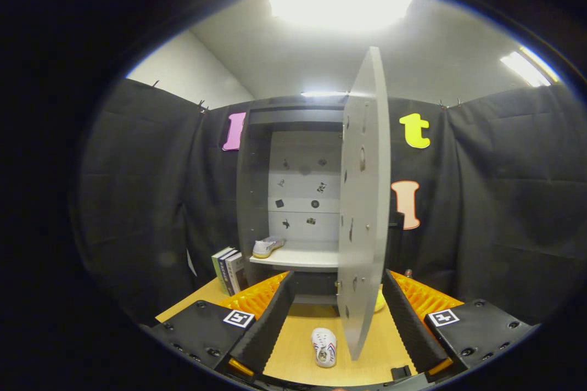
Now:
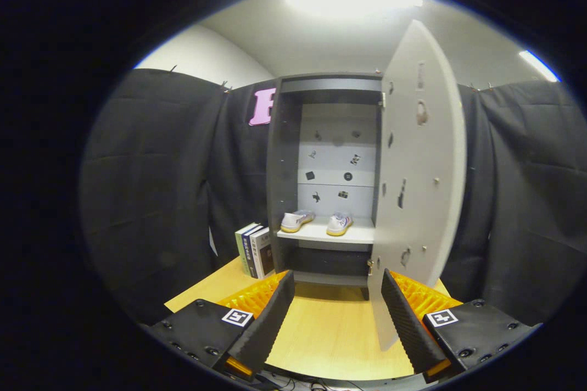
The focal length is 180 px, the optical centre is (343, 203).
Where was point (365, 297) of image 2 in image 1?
[337, 314]
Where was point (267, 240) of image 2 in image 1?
[241, 264]
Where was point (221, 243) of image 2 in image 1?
[199, 264]
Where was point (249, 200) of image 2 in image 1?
[223, 225]
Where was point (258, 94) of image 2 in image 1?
[232, 117]
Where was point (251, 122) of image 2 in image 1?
[224, 147]
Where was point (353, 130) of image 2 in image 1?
[320, 158]
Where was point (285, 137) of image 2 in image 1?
[254, 165]
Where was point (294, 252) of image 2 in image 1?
[268, 275]
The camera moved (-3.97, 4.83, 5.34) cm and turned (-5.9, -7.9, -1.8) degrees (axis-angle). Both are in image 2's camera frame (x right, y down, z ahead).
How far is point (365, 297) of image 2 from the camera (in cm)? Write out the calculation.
Same point in image 1: (337, 314)
Lens distortion: too large to triangulate
Estimated depth ≈ 60.4 cm
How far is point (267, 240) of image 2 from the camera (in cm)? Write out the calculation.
Same point in image 1: (241, 264)
Lens distortion: too large to triangulate
Estimated depth ≈ 73.9 cm
